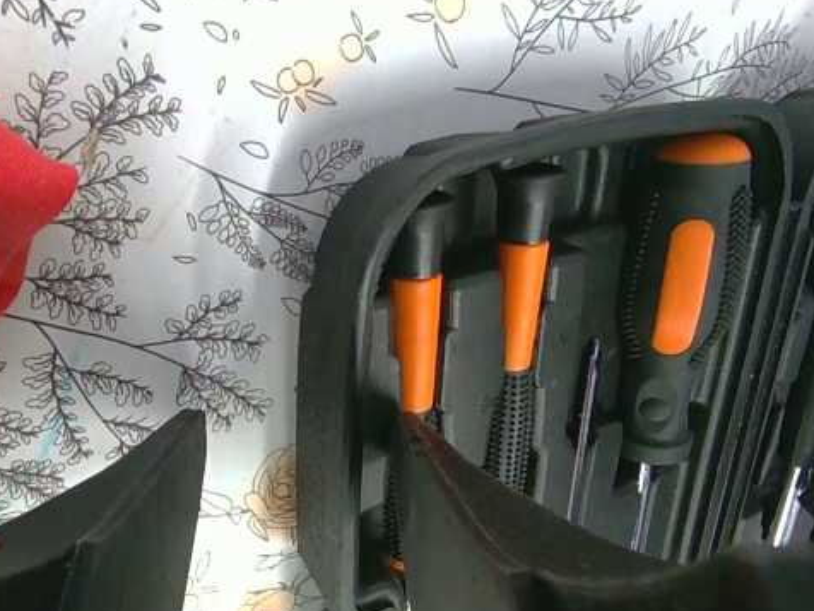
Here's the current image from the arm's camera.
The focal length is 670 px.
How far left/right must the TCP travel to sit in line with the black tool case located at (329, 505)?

7 mm right

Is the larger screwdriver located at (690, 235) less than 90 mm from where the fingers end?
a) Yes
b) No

b)

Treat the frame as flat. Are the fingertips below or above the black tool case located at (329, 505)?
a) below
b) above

b)

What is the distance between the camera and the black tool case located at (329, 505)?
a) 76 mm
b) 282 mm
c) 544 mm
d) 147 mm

d)

